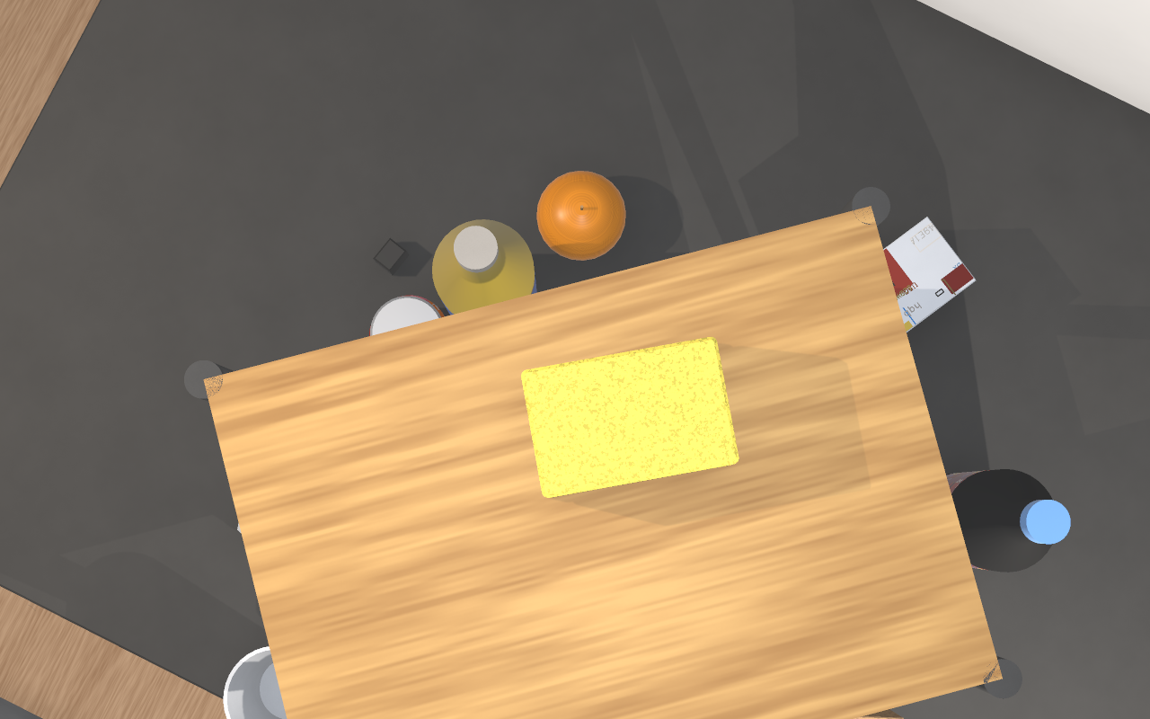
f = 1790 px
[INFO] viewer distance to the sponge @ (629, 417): 0.96m.
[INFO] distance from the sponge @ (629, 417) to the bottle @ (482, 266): 0.29m.
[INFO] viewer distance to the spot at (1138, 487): 1.51m.
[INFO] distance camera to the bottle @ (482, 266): 1.22m.
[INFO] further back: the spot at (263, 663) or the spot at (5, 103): The spot at (5, 103).
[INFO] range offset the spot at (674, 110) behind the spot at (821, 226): 0.53m.
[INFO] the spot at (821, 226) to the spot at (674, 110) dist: 0.55m.
